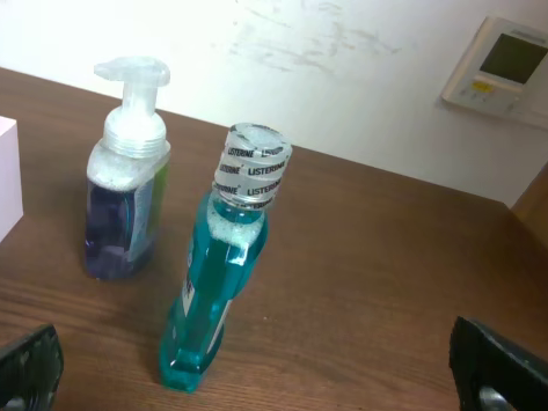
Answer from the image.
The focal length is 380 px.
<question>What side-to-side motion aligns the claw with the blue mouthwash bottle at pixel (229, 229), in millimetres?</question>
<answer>Close to 6 millimetres left.</answer>
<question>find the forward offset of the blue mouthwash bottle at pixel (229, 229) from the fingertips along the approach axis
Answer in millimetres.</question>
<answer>92 millimetres along the approach axis.</answer>
